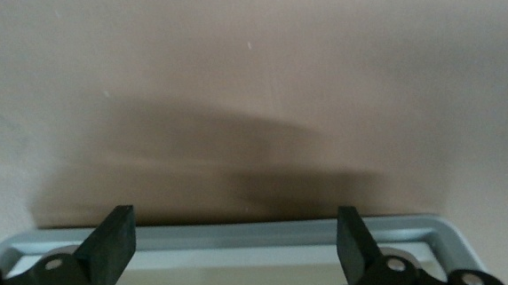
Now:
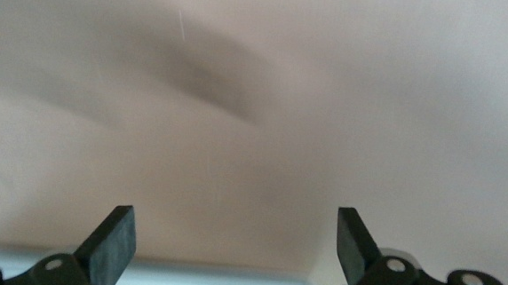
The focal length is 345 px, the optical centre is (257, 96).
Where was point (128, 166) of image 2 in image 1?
[149, 82]
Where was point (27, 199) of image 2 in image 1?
[49, 158]
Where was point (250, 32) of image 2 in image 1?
out of view
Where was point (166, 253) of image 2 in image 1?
[232, 212]
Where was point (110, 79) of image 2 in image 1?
out of view
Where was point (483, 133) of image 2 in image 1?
out of view
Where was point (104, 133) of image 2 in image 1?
[106, 36]
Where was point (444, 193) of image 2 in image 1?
out of view
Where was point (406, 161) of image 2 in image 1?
out of view
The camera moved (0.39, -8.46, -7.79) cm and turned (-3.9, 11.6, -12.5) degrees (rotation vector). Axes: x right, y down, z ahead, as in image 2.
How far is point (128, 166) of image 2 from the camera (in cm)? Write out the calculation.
In image 1: (149, 82)
Lens distortion: small
Corrected for the turn = (149, 82) rotated by (3.9, -11.6, 12.5) degrees = (74, 23)
Shift in y = 23 - 166 = -143 px
Pixels from centre = 23 - 96 = -73 px
Depth = (focal length × move down - pixels from centre × move ahead) / shift = (345 × (-8.46) - (-73) × (-7.79)) / (-143) = (-2918.7 - 568.67) / (-143) = -3487.37 / (-143) = 24.4 cm
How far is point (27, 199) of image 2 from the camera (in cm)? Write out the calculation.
In image 1: (49, 158)
Lens distortion: small
Corrected for the turn = (49, 158) rotated by (3.9, -11.6, 12.5) degrees = (-67, 80)
Shift in y = 80 - 199 = -119 px
Pixels from centre = 80 - 96 = -16 px
Depth = (focal length × move down - pixels from centre × move ahead) / shift = (345 × (-8.46) - (-16) × (-7.79)) / (-119) = (-2918.7 - 124.64) / (-119) = -3043.34 / (-119) = 25.6 cm
